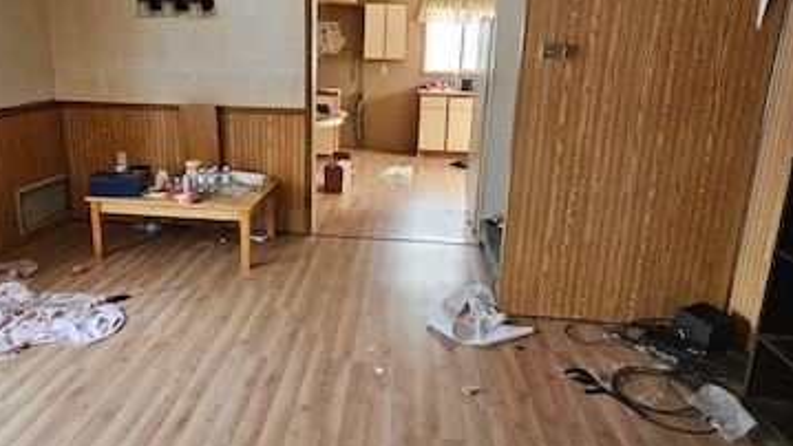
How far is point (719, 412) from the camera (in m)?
2.463
